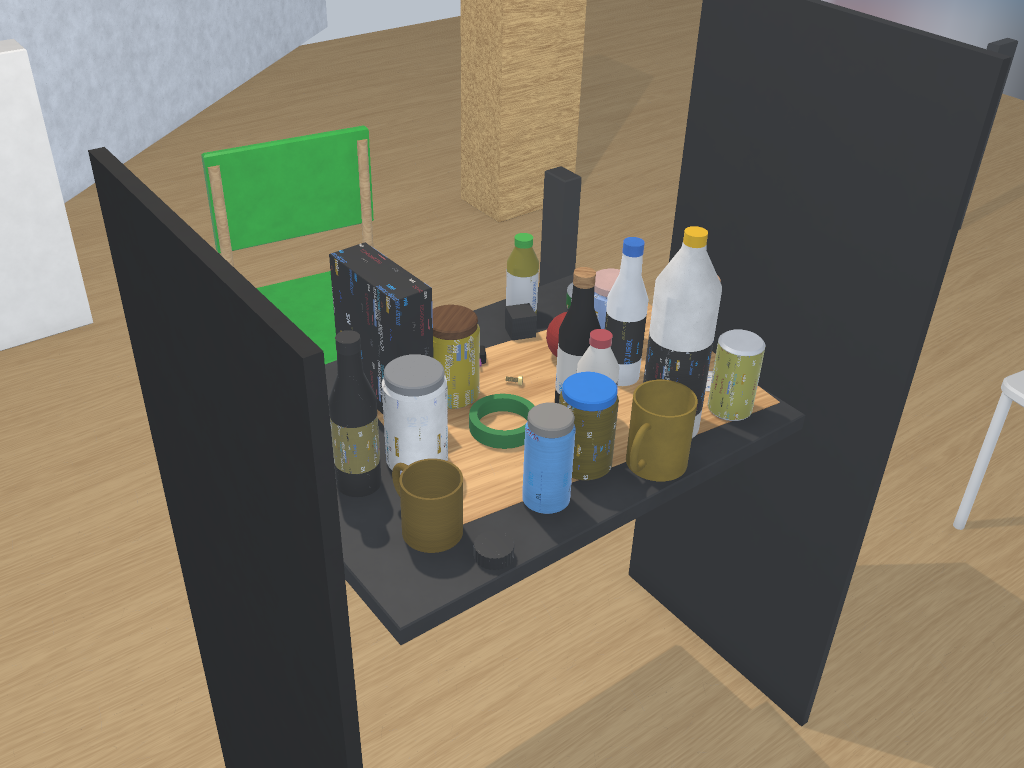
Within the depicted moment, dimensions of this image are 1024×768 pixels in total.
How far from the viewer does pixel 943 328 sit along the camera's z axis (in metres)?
3.518

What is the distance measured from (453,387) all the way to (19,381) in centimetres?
216.0

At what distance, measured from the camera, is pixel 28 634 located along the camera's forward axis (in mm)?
2336

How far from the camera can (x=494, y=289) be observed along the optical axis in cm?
365.3

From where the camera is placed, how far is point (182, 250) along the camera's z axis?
3.491ft

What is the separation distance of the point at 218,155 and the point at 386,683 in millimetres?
1288

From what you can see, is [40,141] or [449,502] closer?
[449,502]

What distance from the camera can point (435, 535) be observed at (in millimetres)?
1261

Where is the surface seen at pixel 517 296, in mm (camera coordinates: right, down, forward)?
(9, -143, 1691)

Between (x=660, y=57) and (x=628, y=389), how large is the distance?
467.1 cm

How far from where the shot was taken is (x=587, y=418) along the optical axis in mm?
1327

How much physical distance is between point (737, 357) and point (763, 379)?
20.11 inches

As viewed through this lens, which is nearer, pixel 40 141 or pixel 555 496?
pixel 555 496

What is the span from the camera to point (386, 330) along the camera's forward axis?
1399mm

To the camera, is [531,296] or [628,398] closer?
[628,398]

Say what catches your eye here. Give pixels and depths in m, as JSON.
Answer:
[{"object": "mug", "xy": [430, 515], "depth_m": 1.241}, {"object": "bottle", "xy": [522, 273], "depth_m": 1.665}]

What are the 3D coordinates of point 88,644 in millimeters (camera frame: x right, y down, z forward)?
(-950, 585, 2318)

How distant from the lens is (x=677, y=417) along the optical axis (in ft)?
4.386
